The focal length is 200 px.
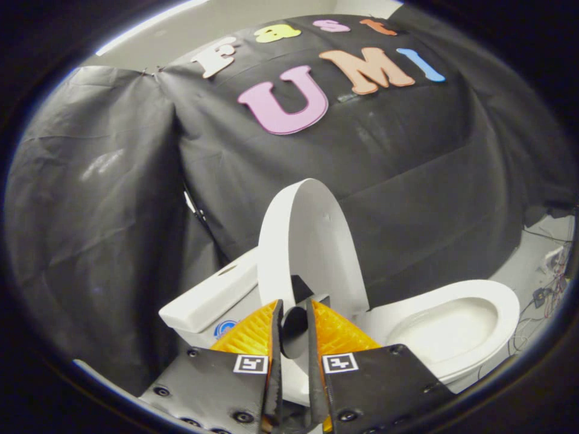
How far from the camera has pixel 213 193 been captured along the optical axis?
2.125ft

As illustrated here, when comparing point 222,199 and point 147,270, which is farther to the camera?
point 222,199

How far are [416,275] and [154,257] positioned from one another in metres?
0.874

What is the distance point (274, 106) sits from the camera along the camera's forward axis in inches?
23.70

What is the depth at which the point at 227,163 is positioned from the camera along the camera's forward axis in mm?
656

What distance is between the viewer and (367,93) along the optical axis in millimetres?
541

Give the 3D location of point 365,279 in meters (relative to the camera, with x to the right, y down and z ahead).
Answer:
(0.275, 0.263, 0.649)

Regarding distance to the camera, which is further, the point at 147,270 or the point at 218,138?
the point at 218,138

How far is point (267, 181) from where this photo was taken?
66.1 centimetres

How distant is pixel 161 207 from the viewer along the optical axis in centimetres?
48.9

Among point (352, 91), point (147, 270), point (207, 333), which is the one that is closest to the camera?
point (207, 333)

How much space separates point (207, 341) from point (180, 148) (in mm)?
736

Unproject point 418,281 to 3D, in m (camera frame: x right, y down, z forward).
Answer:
(0.505, 0.286, 0.619)

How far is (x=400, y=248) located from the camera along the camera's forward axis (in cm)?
62.5

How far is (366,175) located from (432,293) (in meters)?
0.467

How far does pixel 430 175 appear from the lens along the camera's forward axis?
57.6cm

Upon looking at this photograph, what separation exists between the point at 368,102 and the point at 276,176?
0.464m
